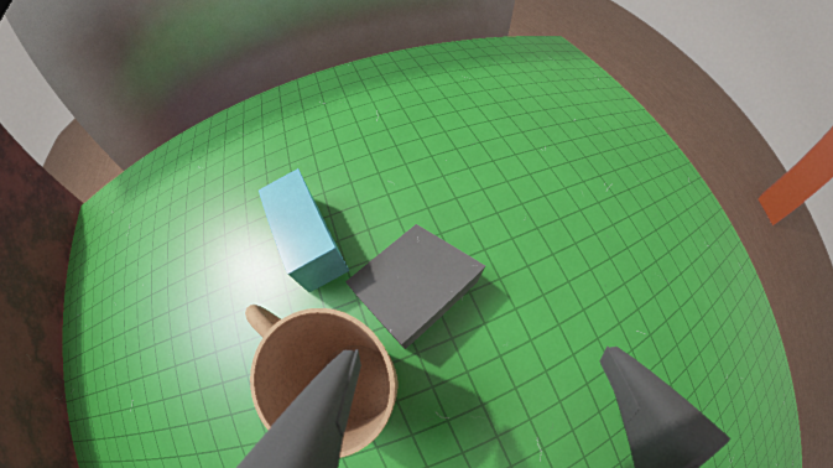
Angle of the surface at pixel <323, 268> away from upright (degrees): 0°
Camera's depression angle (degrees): 62°
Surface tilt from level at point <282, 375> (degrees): 86°
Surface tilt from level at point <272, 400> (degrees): 87°
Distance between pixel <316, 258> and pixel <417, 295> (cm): 7 centimetres
